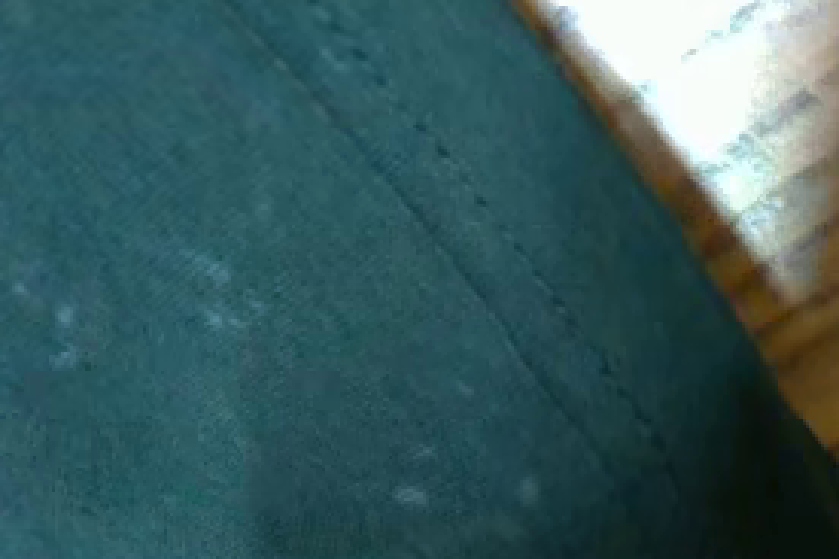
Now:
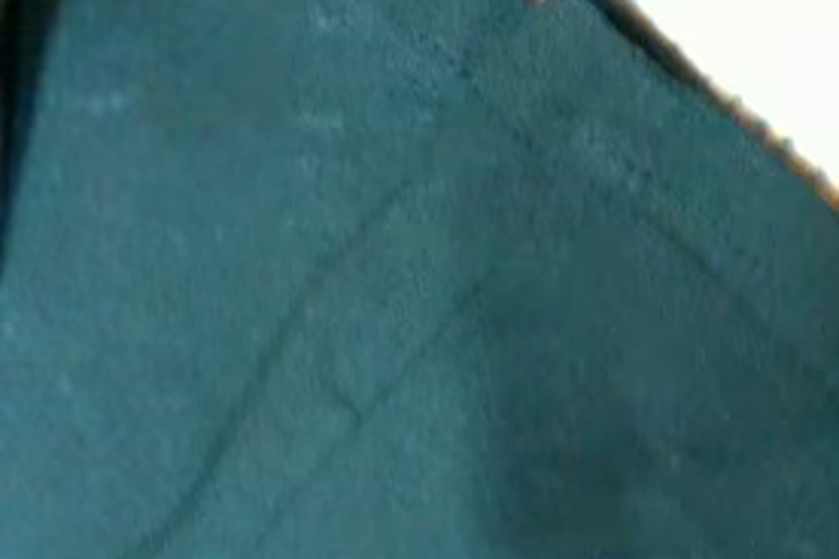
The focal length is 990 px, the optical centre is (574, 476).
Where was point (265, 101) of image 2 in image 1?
out of view
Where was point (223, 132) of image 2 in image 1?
out of view
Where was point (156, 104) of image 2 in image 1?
out of view
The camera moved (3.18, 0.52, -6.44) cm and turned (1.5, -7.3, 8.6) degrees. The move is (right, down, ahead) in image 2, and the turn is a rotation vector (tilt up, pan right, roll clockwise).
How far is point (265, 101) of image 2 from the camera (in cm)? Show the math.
Same point in image 1: out of view, so can't triangulate
Estimated depth: about 15.2 cm
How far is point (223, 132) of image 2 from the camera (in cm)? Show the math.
Same point in image 1: out of view, so can't triangulate
Estimated depth: about 15.6 cm
